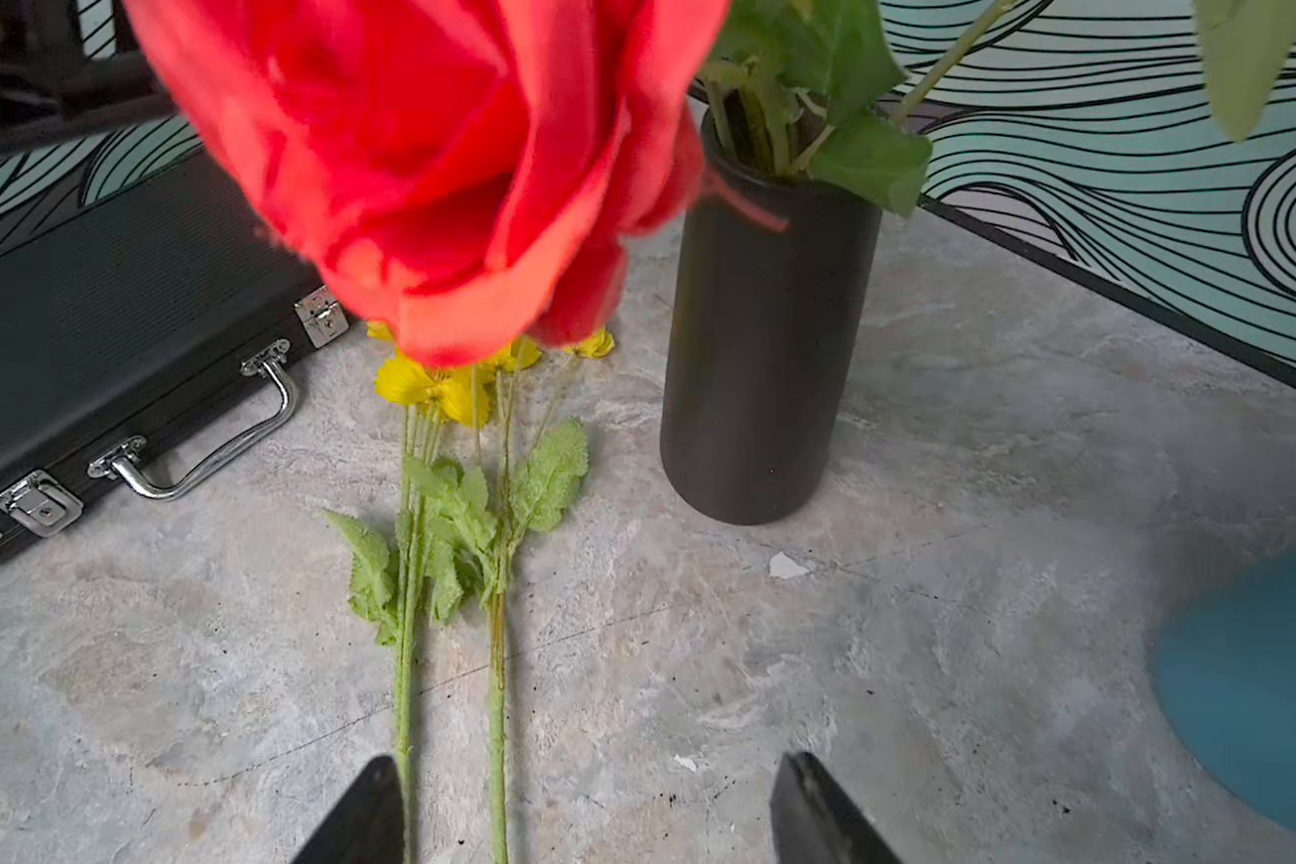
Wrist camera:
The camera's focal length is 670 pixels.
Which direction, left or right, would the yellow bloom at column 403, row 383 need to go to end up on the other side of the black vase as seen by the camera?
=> right
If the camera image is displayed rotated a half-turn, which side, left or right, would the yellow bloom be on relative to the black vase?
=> right
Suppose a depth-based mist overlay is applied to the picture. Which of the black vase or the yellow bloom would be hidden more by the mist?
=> the yellow bloom
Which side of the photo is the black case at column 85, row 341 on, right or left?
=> left
